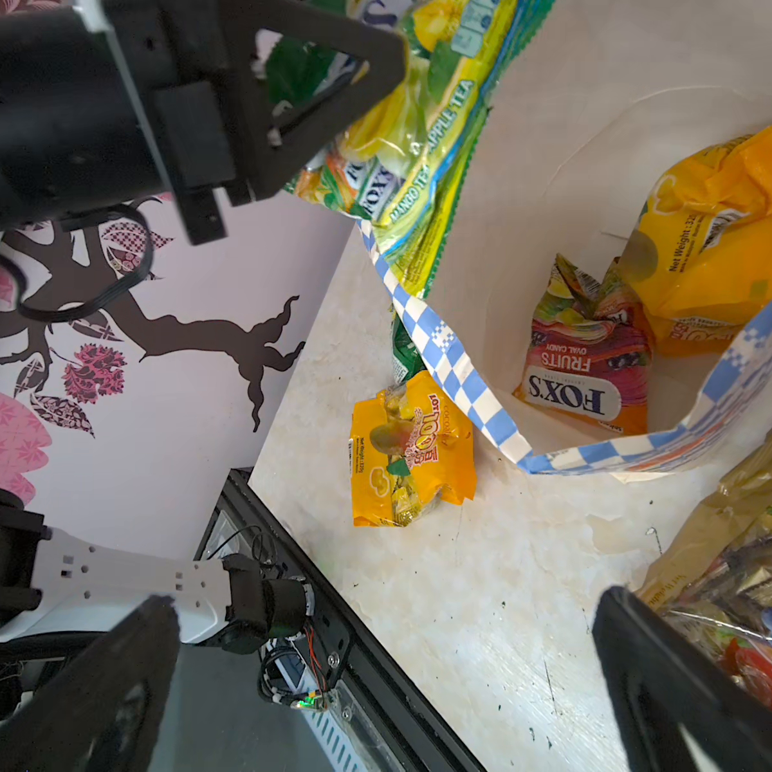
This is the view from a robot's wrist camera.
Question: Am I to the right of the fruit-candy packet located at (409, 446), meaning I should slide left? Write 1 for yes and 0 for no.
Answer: 0

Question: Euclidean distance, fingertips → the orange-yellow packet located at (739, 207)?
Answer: about 333 mm

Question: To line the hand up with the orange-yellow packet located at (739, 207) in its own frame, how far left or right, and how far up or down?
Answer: right 229 mm, up 51 mm

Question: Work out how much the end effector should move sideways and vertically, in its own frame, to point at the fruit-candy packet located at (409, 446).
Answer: right 20 mm, down 179 mm

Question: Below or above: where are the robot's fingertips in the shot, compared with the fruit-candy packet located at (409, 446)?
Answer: below

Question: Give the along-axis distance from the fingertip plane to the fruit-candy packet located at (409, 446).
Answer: about 310 mm

